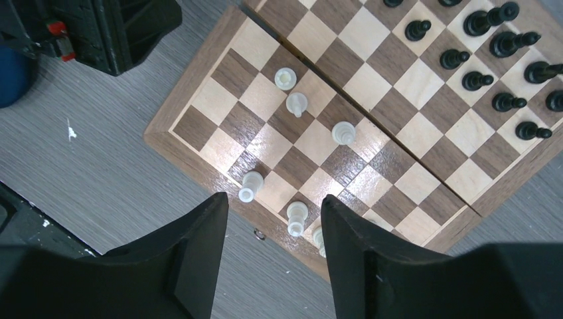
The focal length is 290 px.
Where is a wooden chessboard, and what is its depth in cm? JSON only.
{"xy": [226, 131], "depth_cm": 25.4}
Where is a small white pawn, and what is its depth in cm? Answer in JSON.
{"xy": [253, 179], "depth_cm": 25.3}
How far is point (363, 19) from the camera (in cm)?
22.6
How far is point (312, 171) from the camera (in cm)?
25.8
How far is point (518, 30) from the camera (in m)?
0.221
